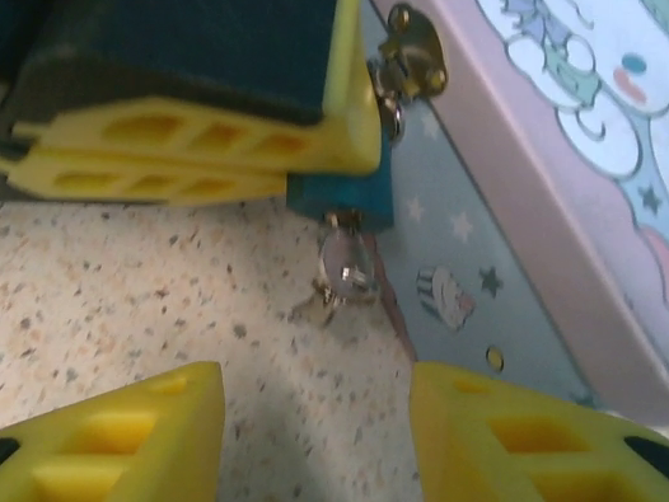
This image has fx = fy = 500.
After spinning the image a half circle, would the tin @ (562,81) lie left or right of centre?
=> Left.
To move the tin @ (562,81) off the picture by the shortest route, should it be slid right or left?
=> Right.
